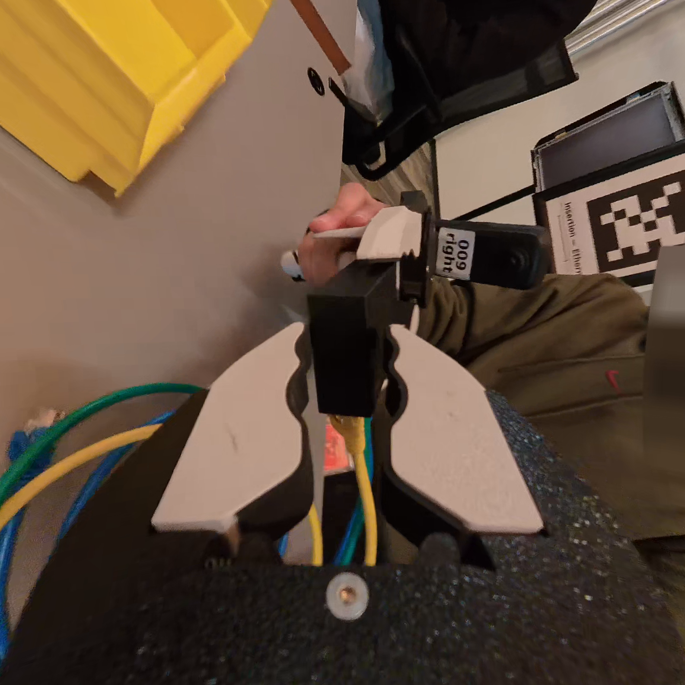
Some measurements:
- the framed marker card at column 635, row 221 minus the yellow bin at column 92, row 46 depth: 494 mm
- nearest pick (the black switch at column 341, row 360, the yellow plug at column 350, row 431): The black switch
- measured depth of the spot at column 74, row 423: 177 mm
